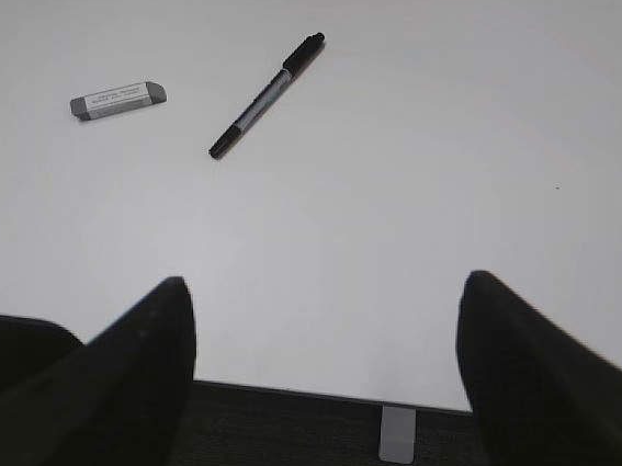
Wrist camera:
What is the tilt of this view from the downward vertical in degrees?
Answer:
24
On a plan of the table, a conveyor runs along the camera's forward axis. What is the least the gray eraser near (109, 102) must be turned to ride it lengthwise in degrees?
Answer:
70
